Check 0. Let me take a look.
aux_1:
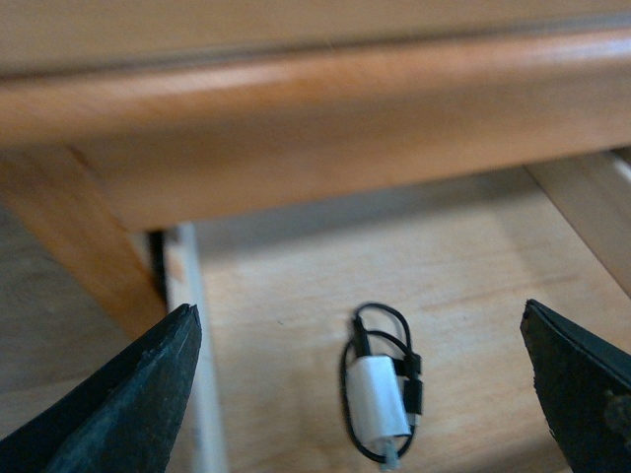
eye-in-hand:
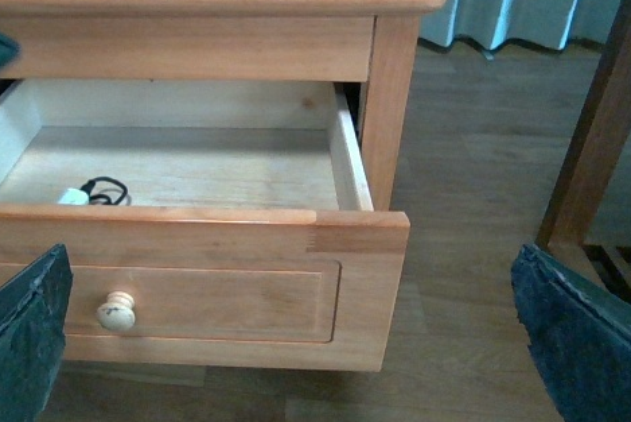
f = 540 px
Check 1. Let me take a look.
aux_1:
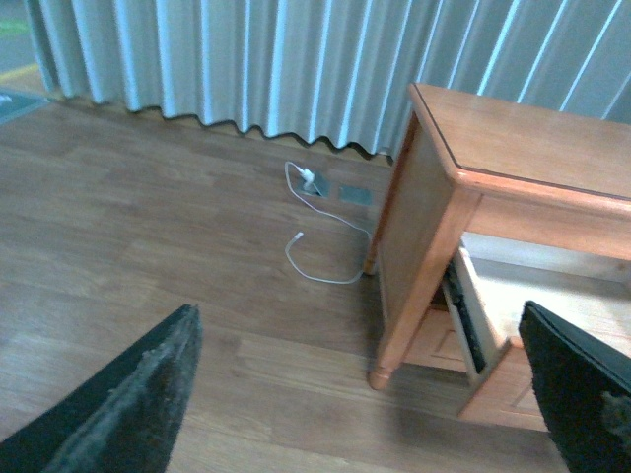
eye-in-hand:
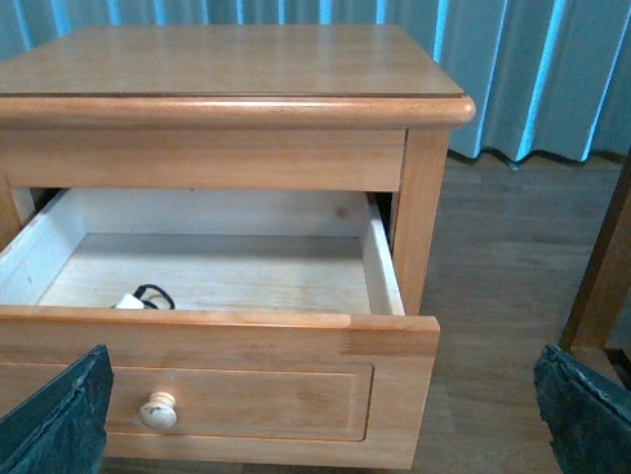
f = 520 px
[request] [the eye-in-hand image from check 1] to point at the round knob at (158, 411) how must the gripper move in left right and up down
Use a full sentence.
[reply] Pointing the fingers straight at the round knob at (158, 411) calls for a shift of 8.5 cm to the left and 20.0 cm down.
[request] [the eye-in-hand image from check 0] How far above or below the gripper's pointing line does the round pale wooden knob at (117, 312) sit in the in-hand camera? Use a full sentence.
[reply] The vertical component of the round pale wooden knob at (117, 312)'s offset from the gripper axis, in the wrist image, is 19.9 cm down.
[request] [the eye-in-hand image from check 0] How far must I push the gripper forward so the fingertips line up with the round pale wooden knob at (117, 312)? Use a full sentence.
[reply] Projected onto the approach axis, the distance from the fingertips to the round pale wooden knob at (117, 312) comes to 16.5 cm.
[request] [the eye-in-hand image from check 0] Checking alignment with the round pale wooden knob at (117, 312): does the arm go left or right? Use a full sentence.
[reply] Aligning the TCP with the round pale wooden knob at (117, 312) requires a shift to the left.
